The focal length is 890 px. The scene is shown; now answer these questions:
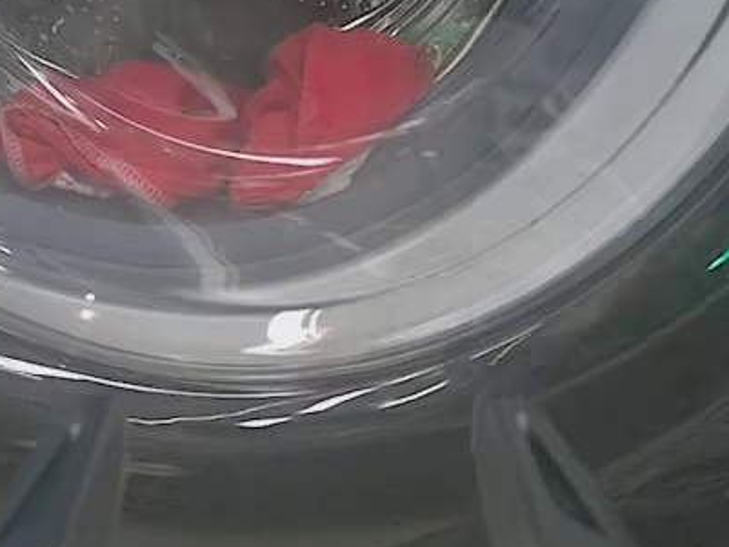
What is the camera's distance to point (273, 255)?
0.33m

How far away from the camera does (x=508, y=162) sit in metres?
0.34

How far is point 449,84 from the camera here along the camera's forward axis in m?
0.35

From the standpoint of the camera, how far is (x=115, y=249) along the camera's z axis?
1.060 feet

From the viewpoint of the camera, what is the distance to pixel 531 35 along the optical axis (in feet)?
1.10

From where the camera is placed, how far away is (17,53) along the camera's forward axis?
0.33 metres

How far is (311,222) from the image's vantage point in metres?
0.34

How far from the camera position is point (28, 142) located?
0.33 m
